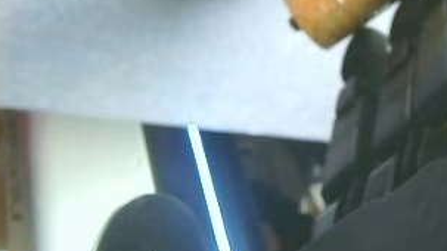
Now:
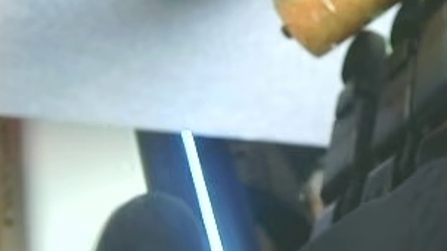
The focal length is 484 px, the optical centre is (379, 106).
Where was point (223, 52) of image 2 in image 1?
[230, 46]
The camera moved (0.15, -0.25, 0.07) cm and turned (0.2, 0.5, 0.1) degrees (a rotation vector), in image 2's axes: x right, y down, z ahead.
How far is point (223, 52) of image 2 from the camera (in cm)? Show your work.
Match in image 1: (230, 46)
Lens distortion: small
With the camera's turn undone = (230, 46) rotated by (-0.2, -0.5, -0.1) degrees = (225, 48)
Parallax in y = 48 - 52 = -4 px, too small to triangulate
Depth ≈ 30.1 cm
